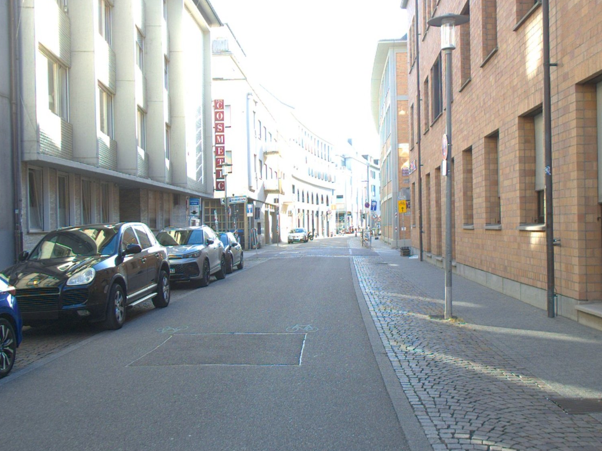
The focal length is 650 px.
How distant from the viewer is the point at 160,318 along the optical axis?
1152 centimetres

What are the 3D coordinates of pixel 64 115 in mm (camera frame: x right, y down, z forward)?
(-6394, -2832, 17740)

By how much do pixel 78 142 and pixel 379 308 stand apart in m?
10.1

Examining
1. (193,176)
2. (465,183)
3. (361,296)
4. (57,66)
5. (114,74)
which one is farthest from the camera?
(193,176)

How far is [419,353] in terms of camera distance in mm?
8032

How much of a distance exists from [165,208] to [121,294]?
1736cm

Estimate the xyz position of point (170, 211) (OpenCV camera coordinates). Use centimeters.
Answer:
(-568, -59, 2855)

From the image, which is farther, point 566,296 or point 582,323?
point 566,296

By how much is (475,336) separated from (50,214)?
11.1m

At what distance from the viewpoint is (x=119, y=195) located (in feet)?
72.5

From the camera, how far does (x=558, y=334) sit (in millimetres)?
8897

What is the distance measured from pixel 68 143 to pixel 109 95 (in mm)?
4286

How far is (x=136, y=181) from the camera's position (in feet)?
70.4

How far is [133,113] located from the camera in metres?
21.6

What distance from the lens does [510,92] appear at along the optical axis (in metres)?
13.4

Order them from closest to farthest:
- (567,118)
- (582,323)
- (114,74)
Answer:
(582,323) → (567,118) → (114,74)

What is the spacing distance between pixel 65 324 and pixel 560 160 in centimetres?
828

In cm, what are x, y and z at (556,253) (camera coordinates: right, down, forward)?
(417, 43, 1054)

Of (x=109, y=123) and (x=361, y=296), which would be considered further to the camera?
(x=109, y=123)

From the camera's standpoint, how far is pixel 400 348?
8.36 m

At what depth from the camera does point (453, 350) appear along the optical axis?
8.20 metres

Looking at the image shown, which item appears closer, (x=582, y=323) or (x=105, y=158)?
(x=582, y=323)

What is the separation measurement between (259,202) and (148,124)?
27.7 meters
